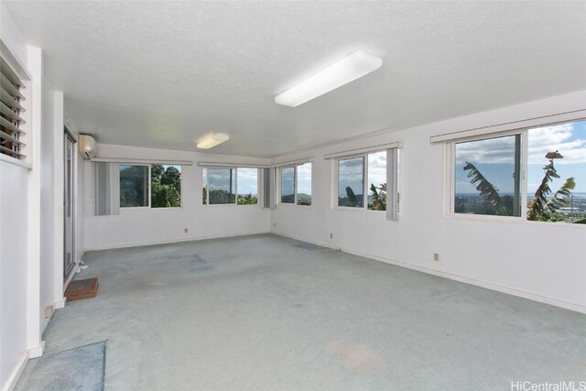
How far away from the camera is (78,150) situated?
14.9ft

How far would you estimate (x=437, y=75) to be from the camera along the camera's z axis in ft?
7.68

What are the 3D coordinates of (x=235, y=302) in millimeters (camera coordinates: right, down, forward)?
(-585, 1096, 2900)

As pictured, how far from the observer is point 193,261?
15.1 feet

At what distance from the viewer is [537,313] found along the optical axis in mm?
2648

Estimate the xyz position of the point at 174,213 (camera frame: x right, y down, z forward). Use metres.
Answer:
(-2.66, 0.41, 6.36)

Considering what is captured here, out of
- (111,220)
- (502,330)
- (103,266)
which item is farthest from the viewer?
(111,220)

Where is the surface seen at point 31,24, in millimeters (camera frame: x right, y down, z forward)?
(-1550, -1015, 1682)

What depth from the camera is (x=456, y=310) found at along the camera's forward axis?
8.84 ft

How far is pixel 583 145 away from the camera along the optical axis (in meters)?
2.85

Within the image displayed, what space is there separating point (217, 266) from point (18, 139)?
9.61 ft

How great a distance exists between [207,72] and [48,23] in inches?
38.8

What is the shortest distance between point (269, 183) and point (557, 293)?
581 centimetres

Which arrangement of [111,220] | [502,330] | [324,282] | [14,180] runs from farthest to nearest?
[111,220], [324,282], [502,330], [14,180]

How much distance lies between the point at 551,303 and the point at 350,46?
3.19 metres

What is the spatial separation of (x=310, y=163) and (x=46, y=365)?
5.30 metres

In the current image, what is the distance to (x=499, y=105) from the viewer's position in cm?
310

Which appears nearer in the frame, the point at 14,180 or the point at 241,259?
the point at 14,180

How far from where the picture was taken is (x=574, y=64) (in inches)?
83.5

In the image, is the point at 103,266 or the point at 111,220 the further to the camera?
the point at 111,220

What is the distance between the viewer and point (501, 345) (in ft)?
6.86

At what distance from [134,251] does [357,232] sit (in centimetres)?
420

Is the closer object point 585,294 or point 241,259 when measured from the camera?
point 585,294
